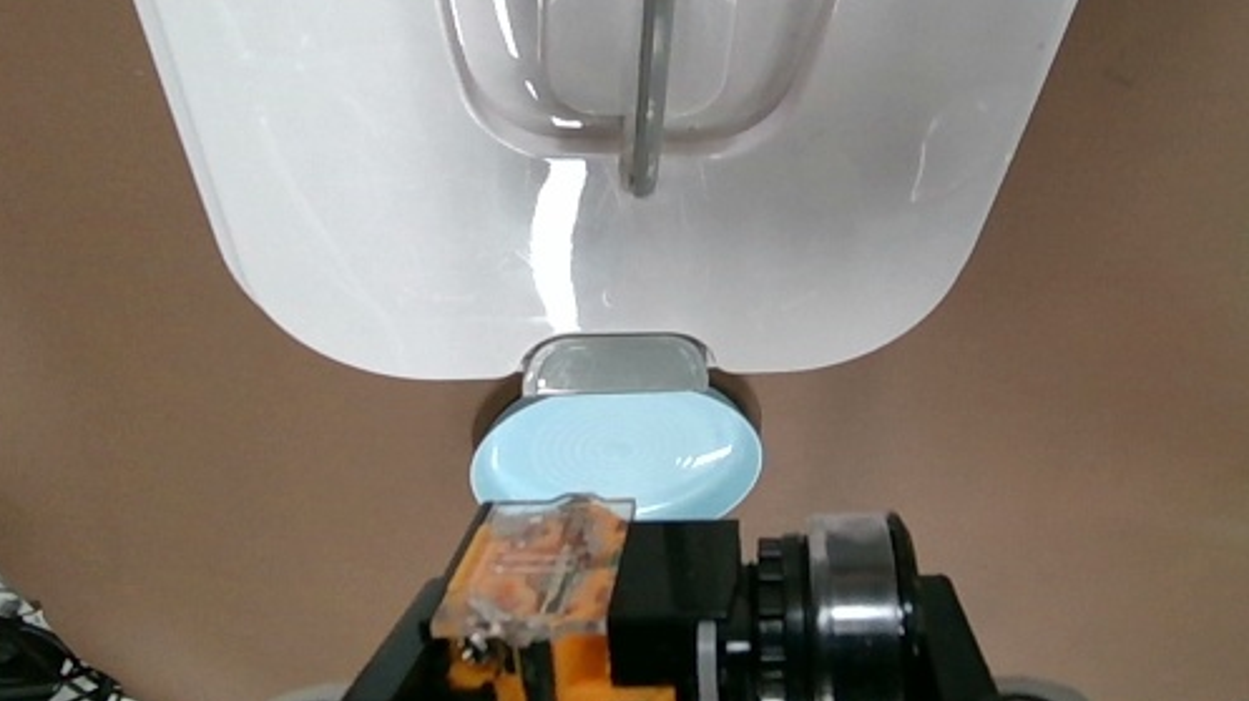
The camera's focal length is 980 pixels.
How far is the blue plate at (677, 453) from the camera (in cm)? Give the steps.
Actual size ≈ 18.2 cm
Edge pixels: (476, 454), (760, 454)
Apparent size = 760 − 476 = 284 px
Distance = focal length × actual size / apparent size = 980 × 18.2 / 284 = 62.8 cm
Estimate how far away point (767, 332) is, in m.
0.336
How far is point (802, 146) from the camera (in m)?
0.283
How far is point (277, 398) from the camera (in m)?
0.556
